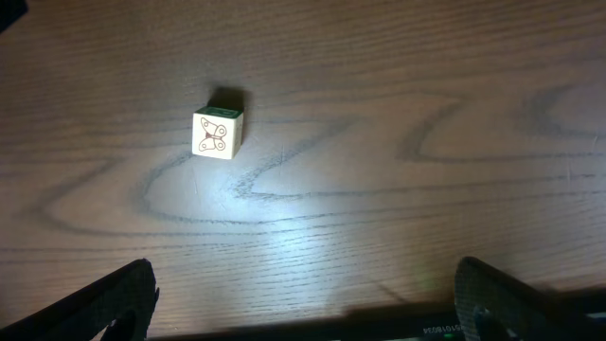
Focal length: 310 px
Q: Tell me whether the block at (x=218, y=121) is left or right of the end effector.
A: Left
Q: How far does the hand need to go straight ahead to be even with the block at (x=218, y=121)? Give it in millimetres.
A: 134 millimetres
